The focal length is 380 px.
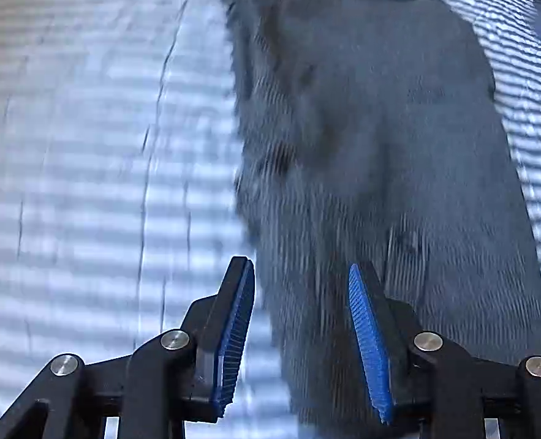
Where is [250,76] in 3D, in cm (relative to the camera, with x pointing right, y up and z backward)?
(-1.8, 12.1, -30.6)

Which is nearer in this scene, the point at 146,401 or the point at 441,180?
the point at 146,401

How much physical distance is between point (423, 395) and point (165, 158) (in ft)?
0.769

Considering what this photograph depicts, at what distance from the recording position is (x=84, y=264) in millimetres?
221

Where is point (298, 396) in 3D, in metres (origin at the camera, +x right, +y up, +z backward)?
(0.015, -0.106, -0.207)

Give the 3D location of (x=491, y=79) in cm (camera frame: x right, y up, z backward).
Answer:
(25.7, 15.8, -36.4)

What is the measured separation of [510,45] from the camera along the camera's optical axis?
0.432 meters

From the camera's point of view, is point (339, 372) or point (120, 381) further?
point (339, 372)

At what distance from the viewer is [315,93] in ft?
0.991

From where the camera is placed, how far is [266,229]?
25.2 cm

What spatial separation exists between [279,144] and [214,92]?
2.88 inches

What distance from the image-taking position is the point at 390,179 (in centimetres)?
28.3

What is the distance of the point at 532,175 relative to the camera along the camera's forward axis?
320mm

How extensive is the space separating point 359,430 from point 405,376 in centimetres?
15.2

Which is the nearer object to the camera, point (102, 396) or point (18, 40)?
point (102, 396)

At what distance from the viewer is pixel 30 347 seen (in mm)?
191

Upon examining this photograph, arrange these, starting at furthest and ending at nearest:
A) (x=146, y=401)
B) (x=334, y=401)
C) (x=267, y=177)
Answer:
(x=267, y=177) → (x=334, y=401) → (x=146, y=401)

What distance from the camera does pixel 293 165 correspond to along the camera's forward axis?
0.892ft

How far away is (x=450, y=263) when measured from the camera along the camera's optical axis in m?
0.262

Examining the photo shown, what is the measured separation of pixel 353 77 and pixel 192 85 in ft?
0.477

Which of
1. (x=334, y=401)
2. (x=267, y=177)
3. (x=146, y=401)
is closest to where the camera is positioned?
(x=146, y=401)

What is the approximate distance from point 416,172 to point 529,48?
1.273ft

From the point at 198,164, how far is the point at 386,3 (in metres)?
0.314
